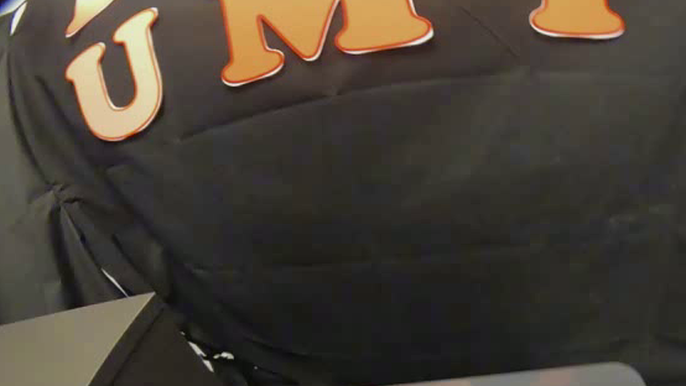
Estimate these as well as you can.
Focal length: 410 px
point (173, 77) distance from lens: 79.4 centimeters.
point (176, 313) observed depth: 118.2 centimeters.
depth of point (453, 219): 76.6 centimeters.
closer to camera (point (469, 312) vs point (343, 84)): Point (343, 84).
